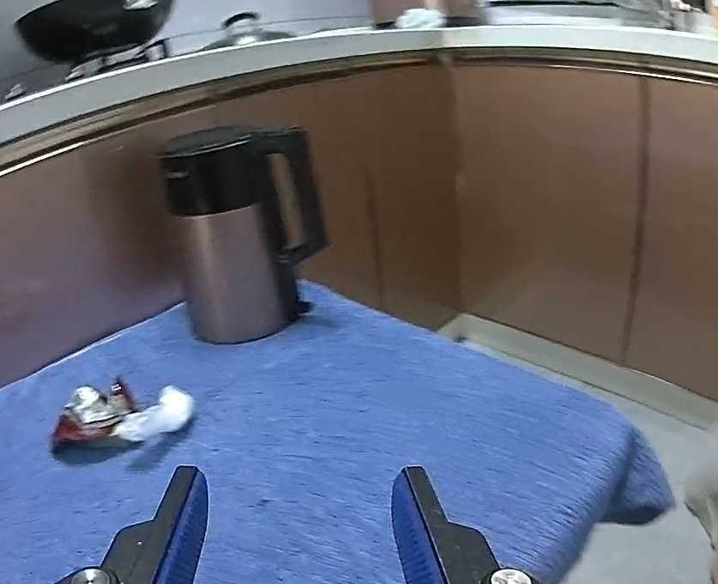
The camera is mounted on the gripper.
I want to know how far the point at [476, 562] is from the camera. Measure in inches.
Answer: Close to 3.3in.
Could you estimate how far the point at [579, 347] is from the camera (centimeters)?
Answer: 117.5cm or so.
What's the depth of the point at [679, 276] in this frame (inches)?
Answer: Approximately 36.9in.
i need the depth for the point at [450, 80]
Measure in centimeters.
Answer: Around 114.0cm.
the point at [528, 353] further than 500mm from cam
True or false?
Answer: True.
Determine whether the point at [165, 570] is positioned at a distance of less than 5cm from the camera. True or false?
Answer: False.
